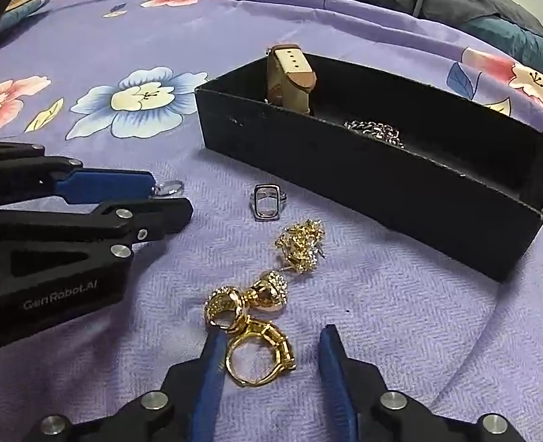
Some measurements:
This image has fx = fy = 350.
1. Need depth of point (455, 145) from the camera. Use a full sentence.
Point (455, 145) lies at roughly 203 mm from the camera.
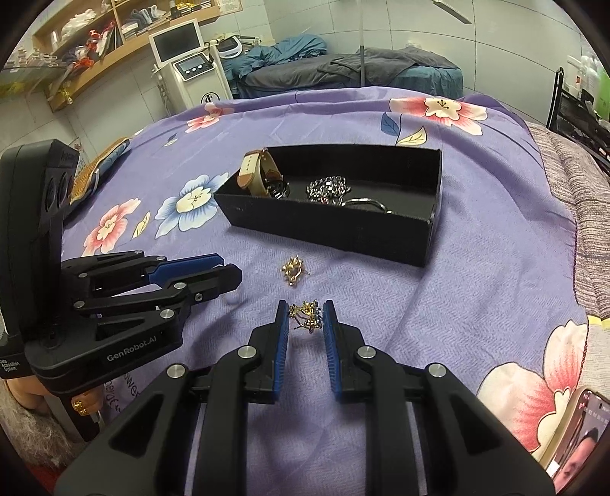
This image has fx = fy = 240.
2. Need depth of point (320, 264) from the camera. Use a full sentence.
Point (320, 264) lies at roughly 175 mm from the camera.
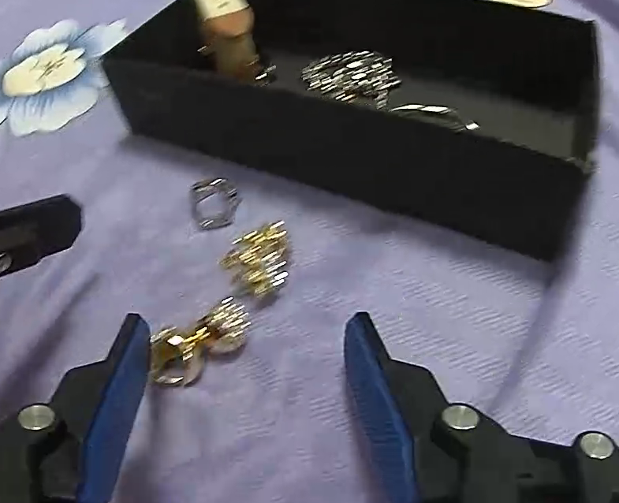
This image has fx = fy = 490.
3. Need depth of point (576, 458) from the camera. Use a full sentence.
Point (576, 458) lies at roughly 72 mm from the camera.
